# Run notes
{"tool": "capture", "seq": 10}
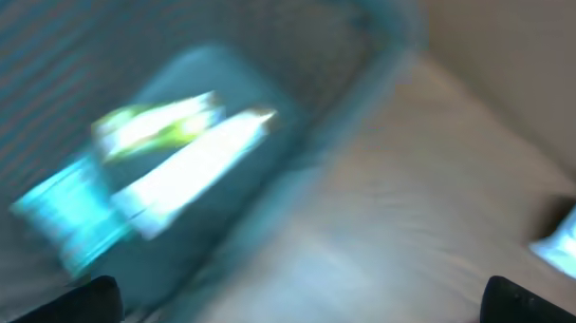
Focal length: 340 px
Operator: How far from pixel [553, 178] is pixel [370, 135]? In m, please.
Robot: 0.341 meters
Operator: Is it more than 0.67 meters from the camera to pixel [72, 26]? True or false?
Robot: false
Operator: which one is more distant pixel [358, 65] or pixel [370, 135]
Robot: pixel [370, 135]
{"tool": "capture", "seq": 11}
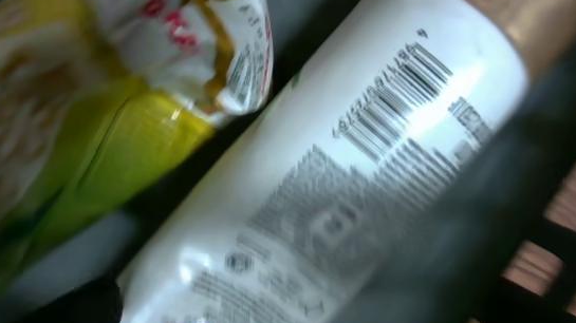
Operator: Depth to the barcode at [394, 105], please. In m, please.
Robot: 0.085 meters
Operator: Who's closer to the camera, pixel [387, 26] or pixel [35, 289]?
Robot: pixel [387, 26]
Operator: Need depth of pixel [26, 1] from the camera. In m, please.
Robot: 0.085 meters
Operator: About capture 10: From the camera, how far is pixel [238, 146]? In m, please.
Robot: 0.484 meters
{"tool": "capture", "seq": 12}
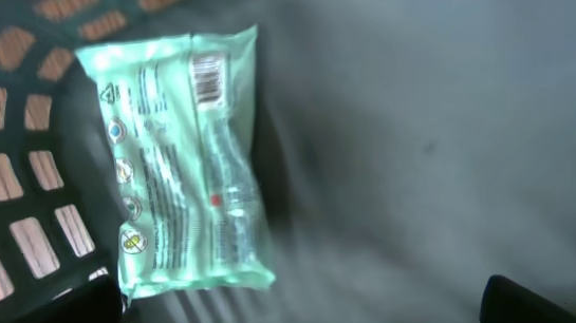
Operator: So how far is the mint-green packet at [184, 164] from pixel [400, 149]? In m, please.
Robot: 0.113 meters
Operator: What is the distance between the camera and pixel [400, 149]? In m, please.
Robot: 0.186 meters
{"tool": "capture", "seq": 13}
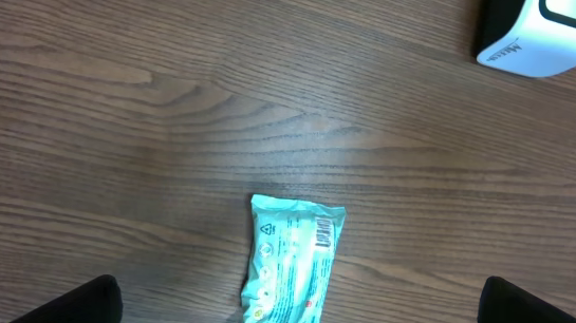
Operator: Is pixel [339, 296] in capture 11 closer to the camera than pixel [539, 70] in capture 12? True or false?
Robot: true
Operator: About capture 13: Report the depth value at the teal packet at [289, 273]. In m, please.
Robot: 0.282 meters
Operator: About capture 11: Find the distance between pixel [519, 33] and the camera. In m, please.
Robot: 0.087 meters
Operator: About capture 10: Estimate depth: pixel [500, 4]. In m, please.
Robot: 0.500 meters
